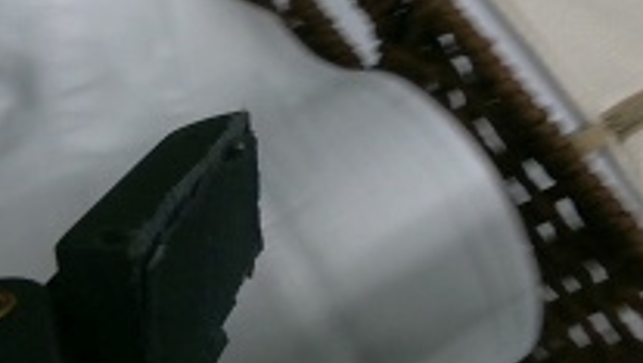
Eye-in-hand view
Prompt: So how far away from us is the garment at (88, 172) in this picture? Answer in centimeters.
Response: about 14.9 centimetres

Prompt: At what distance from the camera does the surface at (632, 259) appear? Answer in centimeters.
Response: about 14.5 centimetres

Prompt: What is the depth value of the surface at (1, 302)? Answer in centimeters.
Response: about 7.3 centimetres

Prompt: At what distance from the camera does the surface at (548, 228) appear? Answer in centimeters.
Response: about 16.3 centimetres

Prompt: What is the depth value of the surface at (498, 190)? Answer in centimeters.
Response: about 12.9 centimetres

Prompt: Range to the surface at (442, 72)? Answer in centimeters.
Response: about 17.1 centimetres

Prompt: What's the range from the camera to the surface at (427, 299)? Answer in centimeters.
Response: about 12.9 centimetres

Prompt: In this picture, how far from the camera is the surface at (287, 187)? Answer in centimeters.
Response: about 13.2 centimetres

